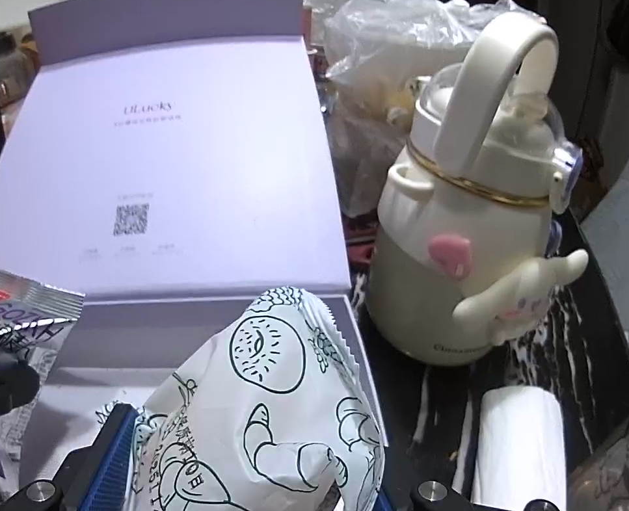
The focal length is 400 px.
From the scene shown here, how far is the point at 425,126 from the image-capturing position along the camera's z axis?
17.6 centimetres

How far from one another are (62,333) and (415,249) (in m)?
0.167

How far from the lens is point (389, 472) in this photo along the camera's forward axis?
0.082 meters

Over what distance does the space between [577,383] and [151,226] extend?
30.1 cm

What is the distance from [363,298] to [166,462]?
21.0cm

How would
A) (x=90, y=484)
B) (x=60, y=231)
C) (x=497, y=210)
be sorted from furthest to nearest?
(x=60, y=231) > (x=497, y=210) > (x=90, y=484)

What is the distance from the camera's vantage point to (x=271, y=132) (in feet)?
0.774

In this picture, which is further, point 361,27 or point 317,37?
point 317,37

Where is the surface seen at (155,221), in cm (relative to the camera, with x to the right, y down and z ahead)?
(-8.3, -1.9, 19.9)

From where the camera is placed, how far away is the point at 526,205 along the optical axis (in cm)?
16.4

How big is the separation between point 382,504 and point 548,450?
148 mm

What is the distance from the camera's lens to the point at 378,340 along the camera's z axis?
24.8 cm

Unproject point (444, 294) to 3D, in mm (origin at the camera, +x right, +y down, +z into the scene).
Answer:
(63, 17, 186)

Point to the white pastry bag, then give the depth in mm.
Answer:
(259, 446), 74 mm

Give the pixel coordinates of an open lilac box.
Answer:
(153,173)

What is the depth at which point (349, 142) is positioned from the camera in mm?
322

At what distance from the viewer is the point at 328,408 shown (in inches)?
3.36

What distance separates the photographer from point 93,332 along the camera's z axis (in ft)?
0.612

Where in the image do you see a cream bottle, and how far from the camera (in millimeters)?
[460,250], 172 millimeters

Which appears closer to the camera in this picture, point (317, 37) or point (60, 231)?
point (60, 231)
